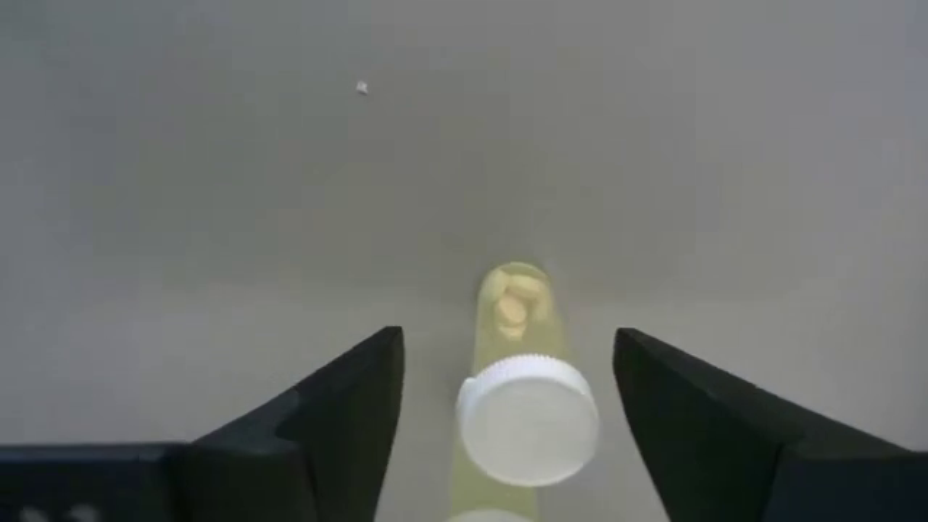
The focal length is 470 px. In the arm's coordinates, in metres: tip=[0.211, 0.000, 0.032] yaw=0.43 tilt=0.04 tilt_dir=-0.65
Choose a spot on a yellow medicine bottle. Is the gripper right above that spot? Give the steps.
Yellow medicine bottle: at (518, 380)
Where the gripper would land: (511, 347)
Offset right in the picture ~ -0.002 m
Offset up in the picture ~ 0.008 m, ignoring height (the point only appears below the landing spot because of the viewpoint)
Picture right, in the arm's axes = (cos(yaw), sin(yaw)) = (cos(0.43), sin(0.43)) = (0.909, 0.417)
Picture up, in the arm's axes = (-sin(yaw), cos(yaw)) = (-0.417, 0.909)
Move = offset right * picture right + offset up * picture up = -0.002 * (0.909, 0.417) + 0.008 * (-0.417, 0.909) = (-0.005, 0.006) m
New position = tip + move = (0.211, 0.000) + (-0.005, 0.006) = (0.206, 0.006) m
Length of the move = sqrt((-0.005)**2 + 0.006**2) = 0.008 m
Lined up (within 0.02 m)? 0.008 < 0.02, so yes
